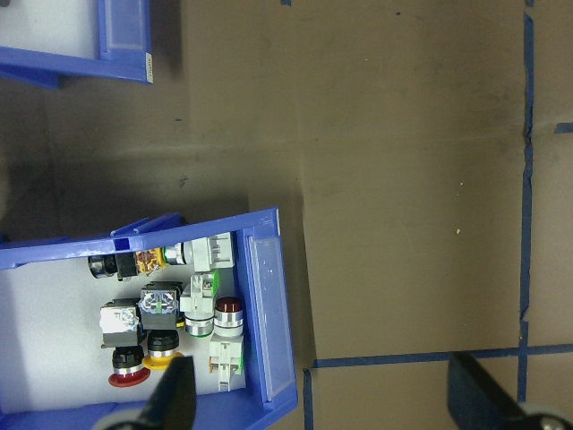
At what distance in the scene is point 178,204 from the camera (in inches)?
16.80

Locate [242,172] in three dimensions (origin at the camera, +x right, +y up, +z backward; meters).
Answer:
(-0.049, 0.043, -0.422)

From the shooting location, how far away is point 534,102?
0.414m

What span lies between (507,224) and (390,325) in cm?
16.1

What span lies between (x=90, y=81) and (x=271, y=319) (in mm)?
291

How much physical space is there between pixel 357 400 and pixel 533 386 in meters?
0.195

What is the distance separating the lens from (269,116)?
0.415 m

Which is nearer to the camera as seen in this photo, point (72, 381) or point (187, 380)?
point (187, 380)

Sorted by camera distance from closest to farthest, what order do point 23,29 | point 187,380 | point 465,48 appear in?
point 187,380 → point 23,29 → point 465,48

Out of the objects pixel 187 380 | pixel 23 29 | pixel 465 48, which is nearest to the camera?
pixel 187 380

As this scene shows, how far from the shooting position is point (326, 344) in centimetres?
44.8

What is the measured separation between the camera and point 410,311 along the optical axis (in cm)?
44.3

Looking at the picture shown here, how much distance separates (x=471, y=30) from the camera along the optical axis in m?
0.404

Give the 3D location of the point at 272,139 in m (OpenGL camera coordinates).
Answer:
(-0.018, 0.076, -0.418)

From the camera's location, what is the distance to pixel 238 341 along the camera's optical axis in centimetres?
38.9

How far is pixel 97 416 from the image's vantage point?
16.32 inches

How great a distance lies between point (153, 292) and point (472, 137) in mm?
346

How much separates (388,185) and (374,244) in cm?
6.2

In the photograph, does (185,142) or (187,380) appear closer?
(187,380)

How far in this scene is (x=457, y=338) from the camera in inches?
17.63

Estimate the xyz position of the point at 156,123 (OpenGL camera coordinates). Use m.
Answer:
(-0.134, 0.092, -0.415)

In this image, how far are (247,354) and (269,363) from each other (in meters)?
0.050
